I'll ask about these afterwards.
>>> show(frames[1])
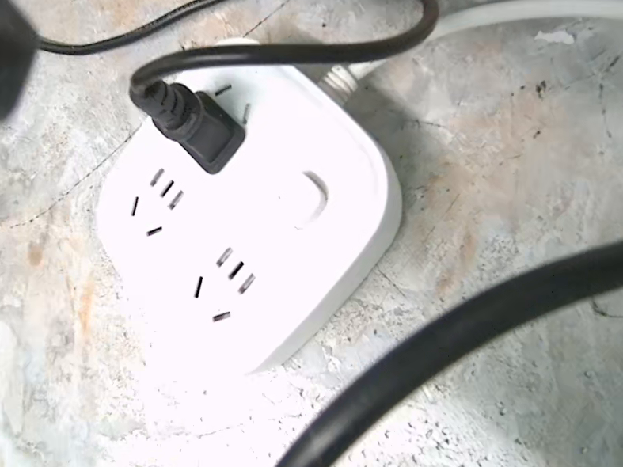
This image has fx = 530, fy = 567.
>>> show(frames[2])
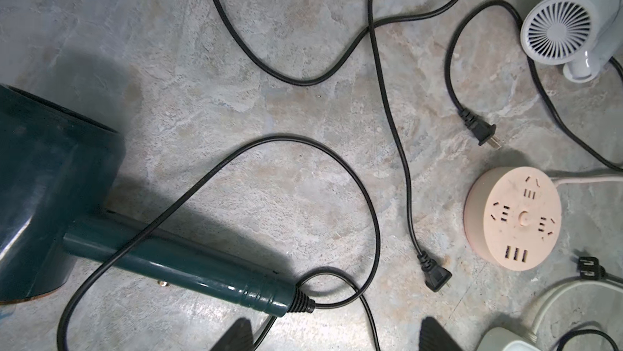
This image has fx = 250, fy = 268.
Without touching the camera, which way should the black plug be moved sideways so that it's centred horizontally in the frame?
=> left
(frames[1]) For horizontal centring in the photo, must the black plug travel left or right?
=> right
